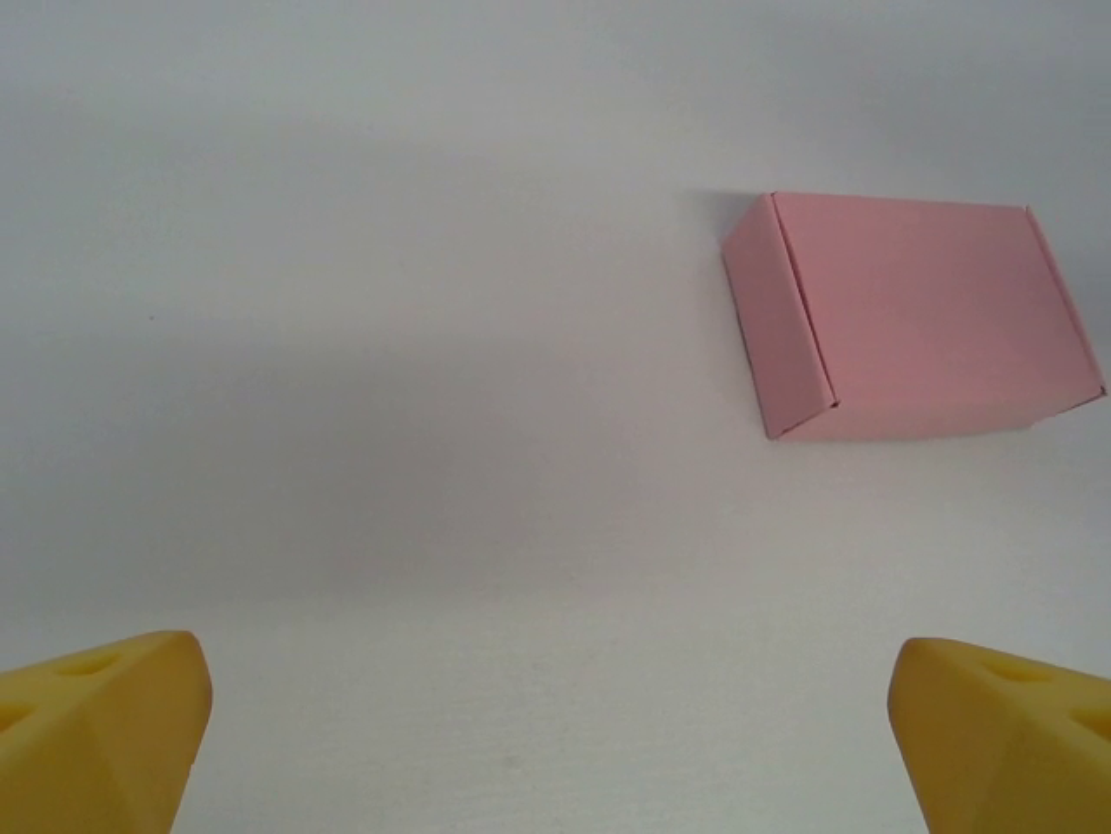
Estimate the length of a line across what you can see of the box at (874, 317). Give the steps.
Actual span ≈ 15.5 cm
Opposite edges: (738, 317), (1078, 317)
Span in the image = 1078 - 738 = 340 px
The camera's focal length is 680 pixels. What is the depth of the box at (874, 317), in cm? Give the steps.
Depth = focal length · actual span / span in the image = 680 · 15.5 / 340 = 31.0 cm
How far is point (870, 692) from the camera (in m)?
0.270
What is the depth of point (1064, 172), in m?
0.428
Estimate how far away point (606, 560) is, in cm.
26.2
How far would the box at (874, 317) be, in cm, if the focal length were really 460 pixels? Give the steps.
Depth = focal length · actual span / span in the image = 460 · 15.5 / 340 = 21.0 cm
